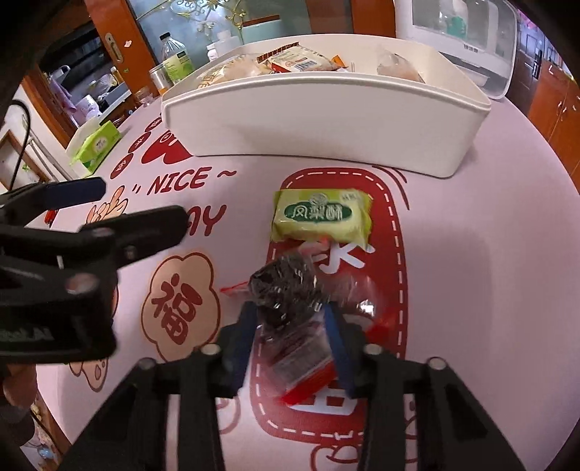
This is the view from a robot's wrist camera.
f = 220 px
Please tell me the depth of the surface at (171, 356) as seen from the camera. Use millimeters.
131 mm
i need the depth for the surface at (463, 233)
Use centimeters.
13.3 cm
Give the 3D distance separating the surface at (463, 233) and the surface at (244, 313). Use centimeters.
16.5 cm
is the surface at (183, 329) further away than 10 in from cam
no
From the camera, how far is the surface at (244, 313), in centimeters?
10.4 cm
